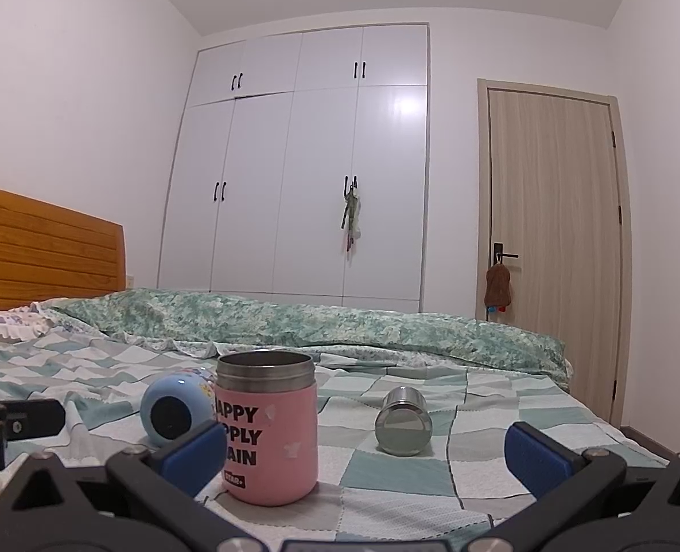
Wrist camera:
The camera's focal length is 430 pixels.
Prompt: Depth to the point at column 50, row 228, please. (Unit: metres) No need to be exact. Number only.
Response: 1.7

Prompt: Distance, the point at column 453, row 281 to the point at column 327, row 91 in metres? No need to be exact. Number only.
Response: 1.4

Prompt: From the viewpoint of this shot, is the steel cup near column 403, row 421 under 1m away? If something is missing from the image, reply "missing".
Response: yes

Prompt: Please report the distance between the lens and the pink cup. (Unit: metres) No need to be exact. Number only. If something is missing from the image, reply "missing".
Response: 0.3

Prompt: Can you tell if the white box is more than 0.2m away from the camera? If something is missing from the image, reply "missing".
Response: missing

